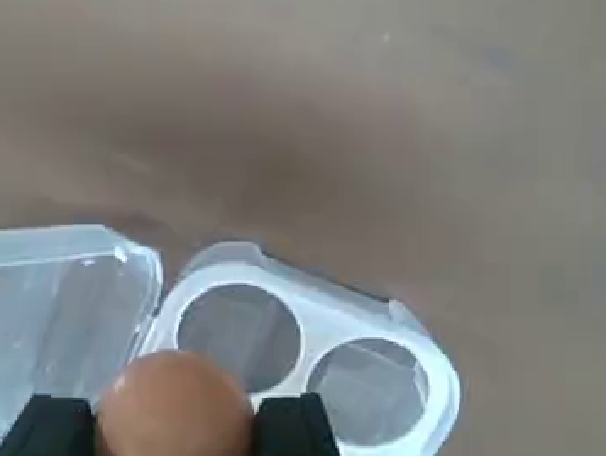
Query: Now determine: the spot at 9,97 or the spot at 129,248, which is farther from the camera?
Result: spot at 9,97
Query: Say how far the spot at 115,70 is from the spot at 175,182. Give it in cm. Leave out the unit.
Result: 4.4
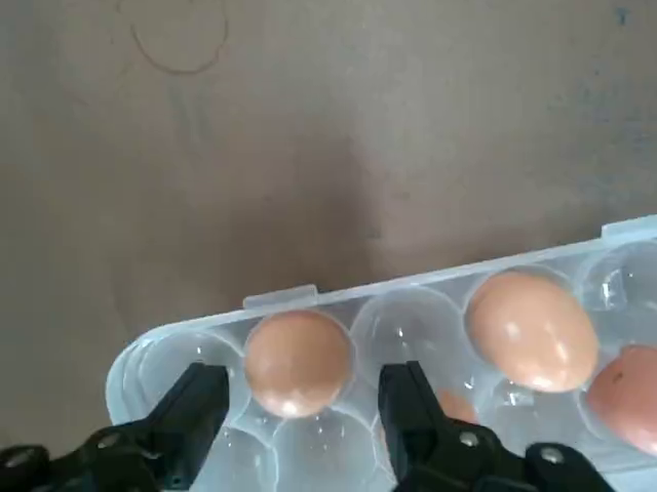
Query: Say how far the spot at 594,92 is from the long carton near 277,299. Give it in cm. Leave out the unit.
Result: 16.4
